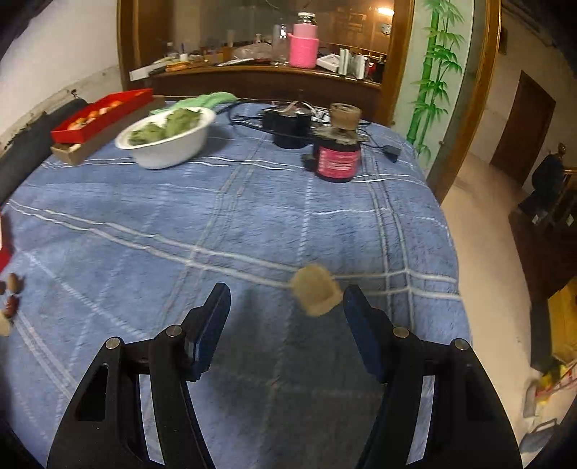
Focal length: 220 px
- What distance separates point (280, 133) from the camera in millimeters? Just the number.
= 283
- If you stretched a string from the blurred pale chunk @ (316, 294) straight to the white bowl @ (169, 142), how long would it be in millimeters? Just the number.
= 233
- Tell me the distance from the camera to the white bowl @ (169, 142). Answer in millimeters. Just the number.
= 222
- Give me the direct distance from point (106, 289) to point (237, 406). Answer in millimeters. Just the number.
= 146
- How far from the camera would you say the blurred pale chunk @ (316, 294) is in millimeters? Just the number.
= 149
